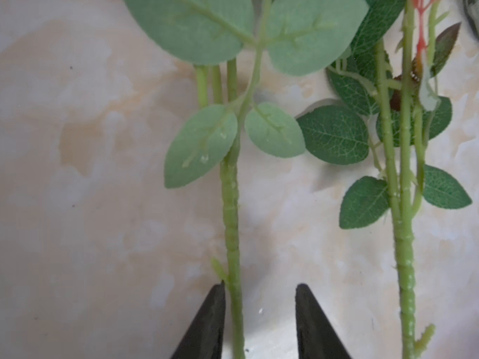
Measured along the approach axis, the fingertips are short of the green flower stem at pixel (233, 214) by 2 centimeters.
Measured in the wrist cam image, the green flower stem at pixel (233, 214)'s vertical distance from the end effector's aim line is 2 centimeters up.
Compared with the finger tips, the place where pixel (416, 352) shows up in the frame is lower.
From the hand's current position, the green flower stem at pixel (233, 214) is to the left.
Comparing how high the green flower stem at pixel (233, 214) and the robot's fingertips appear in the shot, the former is higher.
